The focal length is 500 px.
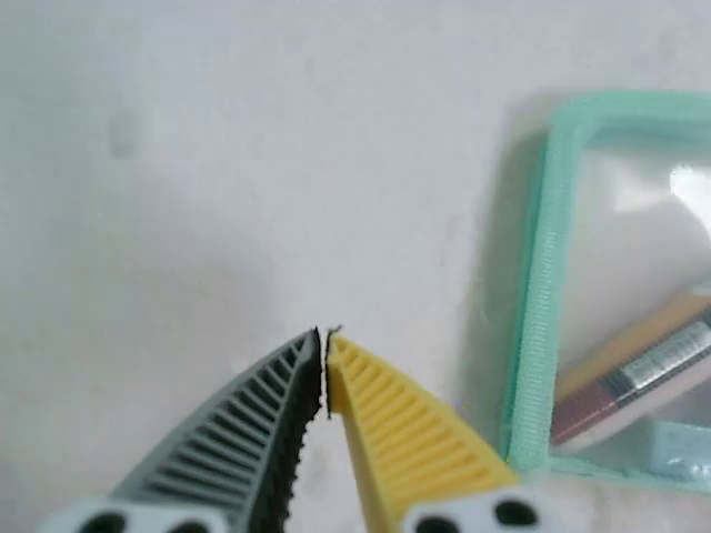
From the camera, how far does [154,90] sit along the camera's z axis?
7.37 inches

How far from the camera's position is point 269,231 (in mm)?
178

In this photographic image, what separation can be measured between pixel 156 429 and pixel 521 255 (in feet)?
0.45

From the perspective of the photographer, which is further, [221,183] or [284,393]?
[221,183]

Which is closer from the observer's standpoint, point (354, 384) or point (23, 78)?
point (354, 384)

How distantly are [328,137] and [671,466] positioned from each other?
0.16 meters

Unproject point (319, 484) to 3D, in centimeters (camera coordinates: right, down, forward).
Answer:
(-1.2, 7.1, 16.5)

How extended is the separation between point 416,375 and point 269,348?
51mm

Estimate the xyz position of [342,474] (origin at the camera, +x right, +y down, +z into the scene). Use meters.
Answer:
(-0.004, 0.069, 0.168)

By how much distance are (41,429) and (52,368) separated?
20 millimetres

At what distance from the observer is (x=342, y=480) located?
16.7 centimetres

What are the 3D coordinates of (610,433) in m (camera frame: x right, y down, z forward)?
(0.084, 0.055, 0.166)

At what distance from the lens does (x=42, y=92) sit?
188mm

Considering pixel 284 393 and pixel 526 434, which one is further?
pixel 526 434

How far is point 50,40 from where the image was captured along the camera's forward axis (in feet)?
0.63

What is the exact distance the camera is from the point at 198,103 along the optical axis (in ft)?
0.61

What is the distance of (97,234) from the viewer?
179mm

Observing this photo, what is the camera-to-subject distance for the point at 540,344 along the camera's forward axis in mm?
170

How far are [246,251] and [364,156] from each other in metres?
0.06

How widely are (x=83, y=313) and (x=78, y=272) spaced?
15 millimetres

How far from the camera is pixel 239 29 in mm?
191
